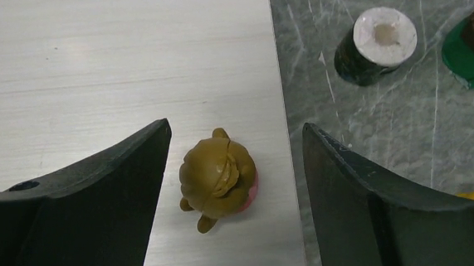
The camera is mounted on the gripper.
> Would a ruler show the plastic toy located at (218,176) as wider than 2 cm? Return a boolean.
true
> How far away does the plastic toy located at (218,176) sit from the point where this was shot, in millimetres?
134 mm
